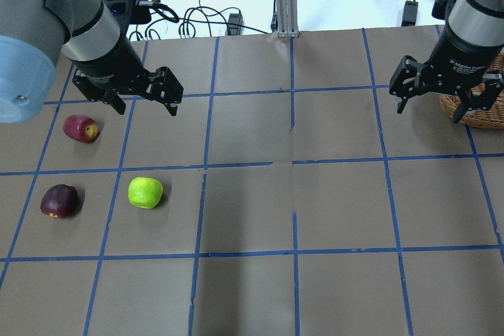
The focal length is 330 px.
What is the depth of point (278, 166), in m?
0.881
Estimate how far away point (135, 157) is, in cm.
91.2
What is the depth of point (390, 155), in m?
0.874
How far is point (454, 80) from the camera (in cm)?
43.1
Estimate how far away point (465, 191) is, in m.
0.828
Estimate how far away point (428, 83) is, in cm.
47.6
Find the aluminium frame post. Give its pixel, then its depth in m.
(287, 10), 0.971 m
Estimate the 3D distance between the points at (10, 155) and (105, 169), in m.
0.305
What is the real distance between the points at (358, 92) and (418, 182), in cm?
31.7
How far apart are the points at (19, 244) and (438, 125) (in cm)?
115.0
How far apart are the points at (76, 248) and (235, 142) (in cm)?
48.4
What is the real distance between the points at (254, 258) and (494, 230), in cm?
58.2
